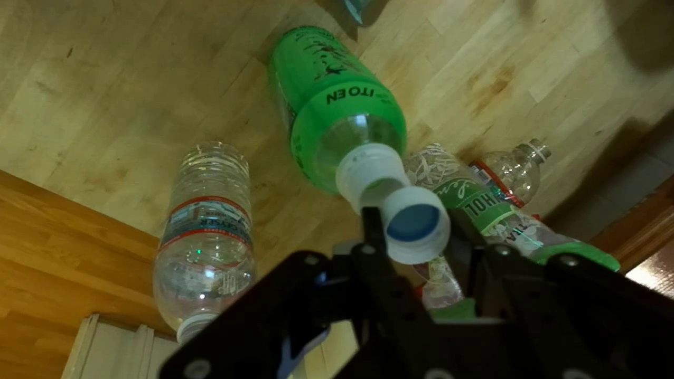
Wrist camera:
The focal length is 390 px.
Operator: Looking at this photo, what's the depth of the surface at (40, 212)? [centimeters] Roughly is fine. Reply in plain English.
Robot: The depth is 128 cm.
Operator: Looking at this photo, what's the depth of the surface at (15, 269)? [centimeters] Roughly is fine. Reply in plain English.
Robot: The depth is 137 cm.
Operator: Looking at this photo, what's the depth of the surface at (322, 17)? [centimeters] Roughly is fine. Reply in plain English.
Robot: The depth is 32 cm.
Operator: Looking at this photo, what's the depth of the surface at (517, 91)? [centimeters] Roughly is fine. Reply in plain English.
Robot: The depth is 40 cm.
Operator: Looking at this photo, what's the depth of the surface at (338, 104)? [centimeters] Roughly is fine. Reply in plain English.
Robot: The depth is 19 cm.
Operator: Looking at this photo, what's the depth of the surface at (297, 139)? [centimeters] Roughly is fine. Reply in plain English.
Robot: The depth is 20 cm.
Operator: Give me the depth of the surface at (292, 249). [centimeters] Roughly is fine. Reply in plain English.
Robot: Around 44 cm.
